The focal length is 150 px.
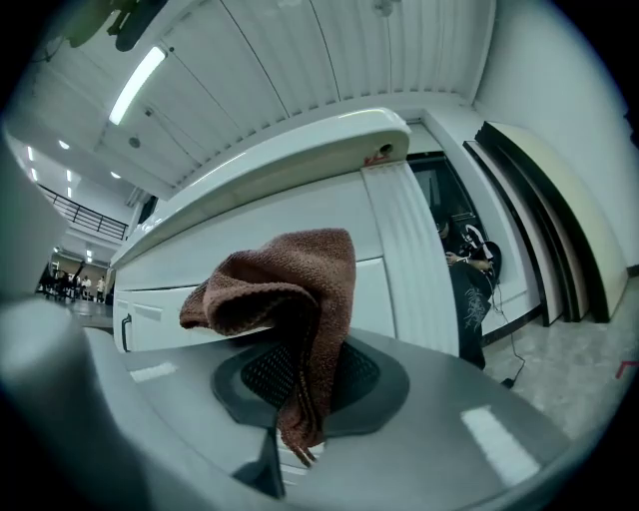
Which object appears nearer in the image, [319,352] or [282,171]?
[319,352]

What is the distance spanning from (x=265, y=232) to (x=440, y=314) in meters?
0.184

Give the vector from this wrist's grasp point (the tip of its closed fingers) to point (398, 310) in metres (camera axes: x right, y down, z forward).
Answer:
(0.070, -0.005, 0.000)

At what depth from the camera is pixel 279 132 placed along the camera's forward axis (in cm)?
174.6

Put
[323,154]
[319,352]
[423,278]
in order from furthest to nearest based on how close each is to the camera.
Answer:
[323,154] → [423,278] → [319,352]

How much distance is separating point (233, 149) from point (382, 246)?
9.317 ft

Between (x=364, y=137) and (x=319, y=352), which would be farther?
(x=364, y=137)

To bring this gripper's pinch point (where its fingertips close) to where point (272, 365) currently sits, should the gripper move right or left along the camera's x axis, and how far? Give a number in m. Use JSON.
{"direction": "left", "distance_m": 0.018}

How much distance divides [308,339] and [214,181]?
0.659 feet

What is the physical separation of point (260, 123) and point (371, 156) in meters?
2.510

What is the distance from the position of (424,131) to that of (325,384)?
248.2cm

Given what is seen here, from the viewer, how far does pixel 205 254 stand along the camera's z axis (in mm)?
178

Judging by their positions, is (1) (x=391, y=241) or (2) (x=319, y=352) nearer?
(2) (x=319, y=352)

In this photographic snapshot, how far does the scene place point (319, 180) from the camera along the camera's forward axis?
0.159 metres

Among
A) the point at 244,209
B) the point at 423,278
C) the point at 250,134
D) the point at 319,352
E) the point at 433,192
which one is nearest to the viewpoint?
the point at 319,352

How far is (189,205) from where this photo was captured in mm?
163

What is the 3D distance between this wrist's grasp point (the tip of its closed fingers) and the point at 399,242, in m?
0.097

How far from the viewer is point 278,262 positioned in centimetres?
8.4

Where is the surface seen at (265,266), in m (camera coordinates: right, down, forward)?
(-0.033, 0.010, 0.087)

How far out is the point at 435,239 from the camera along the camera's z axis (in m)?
0.111

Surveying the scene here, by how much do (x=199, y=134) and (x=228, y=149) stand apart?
0.539 m

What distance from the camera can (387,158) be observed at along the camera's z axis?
13.5 centimetres

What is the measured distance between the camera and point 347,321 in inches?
3.28

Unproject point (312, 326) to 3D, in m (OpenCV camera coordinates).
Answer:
(-0.005, 0.045, 0.083)

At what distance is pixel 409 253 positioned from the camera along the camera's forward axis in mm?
115

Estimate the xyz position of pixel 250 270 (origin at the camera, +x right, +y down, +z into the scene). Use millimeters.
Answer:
(-44, 13, 91)

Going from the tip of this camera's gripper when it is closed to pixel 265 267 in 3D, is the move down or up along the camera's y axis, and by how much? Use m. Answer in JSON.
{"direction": "up", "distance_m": 0.042}
